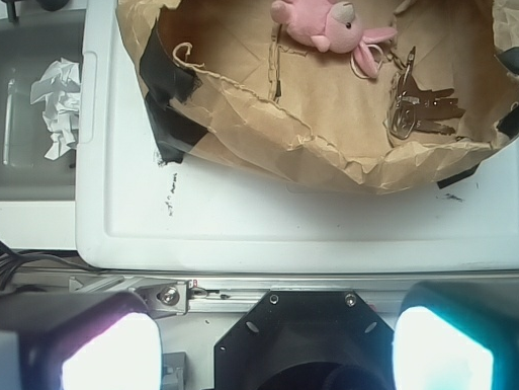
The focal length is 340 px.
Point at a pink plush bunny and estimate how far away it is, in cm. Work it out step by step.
Location: (322, 22)
Edges: (318, 49), (342, 2)
Size in the image = √((342 - 318)² + (49 - 2)²) = 53 px
Real size ≈ 3.8 cm
Depth = focal length × real size / size in the image = 340 × 3.8 / 53 = 24.4 cm
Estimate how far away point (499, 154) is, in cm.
28.0
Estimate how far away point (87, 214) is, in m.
0.28
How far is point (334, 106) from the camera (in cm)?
28.5
